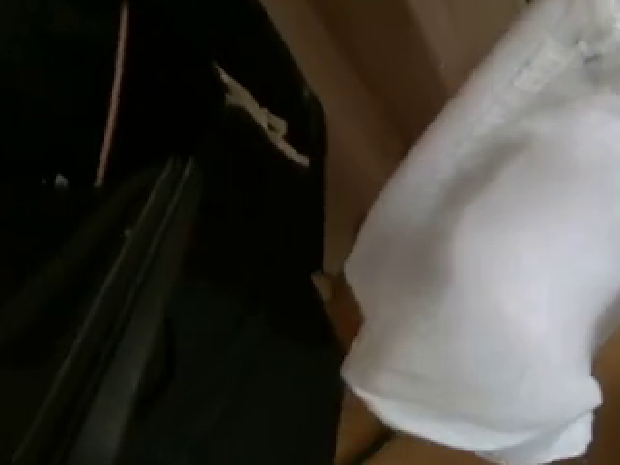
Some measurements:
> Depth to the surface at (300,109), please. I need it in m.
0.584m.
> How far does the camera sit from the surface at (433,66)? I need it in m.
1.109m.
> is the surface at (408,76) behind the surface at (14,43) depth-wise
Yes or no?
Yes.
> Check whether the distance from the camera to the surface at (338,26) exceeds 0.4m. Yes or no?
Yes.
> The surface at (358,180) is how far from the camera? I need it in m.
1.205m.
